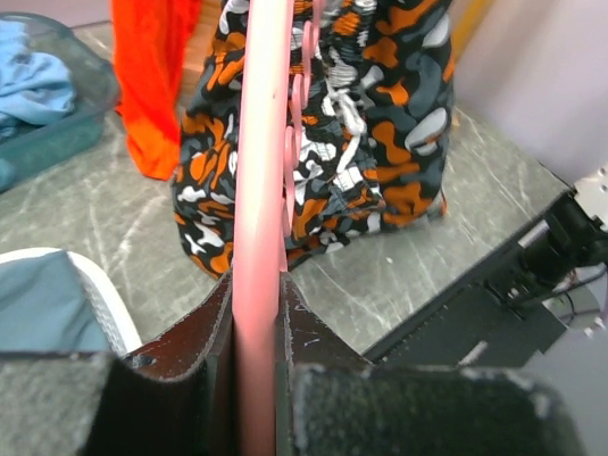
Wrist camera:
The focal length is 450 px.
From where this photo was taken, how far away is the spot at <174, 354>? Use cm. Around 7.8 cm.
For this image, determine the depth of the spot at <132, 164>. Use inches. Roughly 23.6 in.
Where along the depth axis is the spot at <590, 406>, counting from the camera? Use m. Roughly 0.550 m.
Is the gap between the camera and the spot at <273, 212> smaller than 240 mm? yes
